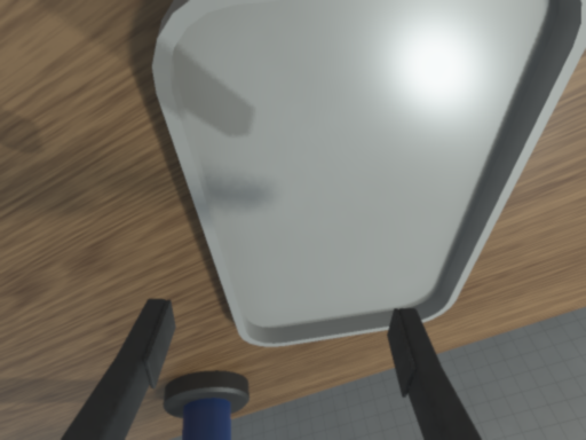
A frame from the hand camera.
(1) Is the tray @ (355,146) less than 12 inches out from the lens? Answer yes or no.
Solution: Yes.
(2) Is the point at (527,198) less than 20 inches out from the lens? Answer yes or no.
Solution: Yes.
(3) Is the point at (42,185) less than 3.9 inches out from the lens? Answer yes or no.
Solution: No.
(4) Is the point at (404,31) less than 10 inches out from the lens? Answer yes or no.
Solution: Yes.
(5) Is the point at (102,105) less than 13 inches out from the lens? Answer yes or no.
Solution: Yes.
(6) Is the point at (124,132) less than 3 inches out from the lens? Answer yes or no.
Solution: No.
